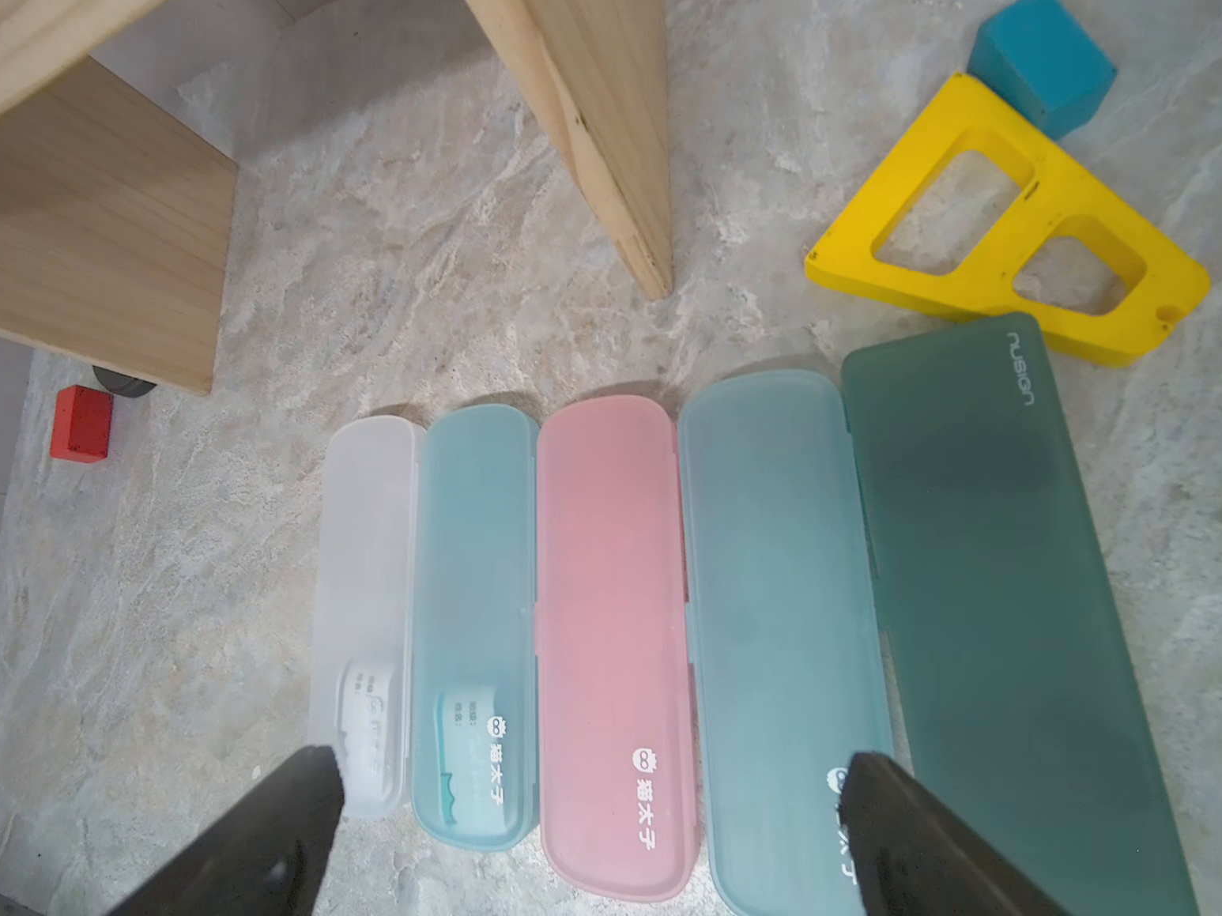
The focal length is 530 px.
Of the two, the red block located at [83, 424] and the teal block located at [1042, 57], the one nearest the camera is the teal block.
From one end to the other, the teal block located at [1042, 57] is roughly 5.5 centimeters.
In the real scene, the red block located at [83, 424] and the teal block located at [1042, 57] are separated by 69.5 centimeters, point to point.
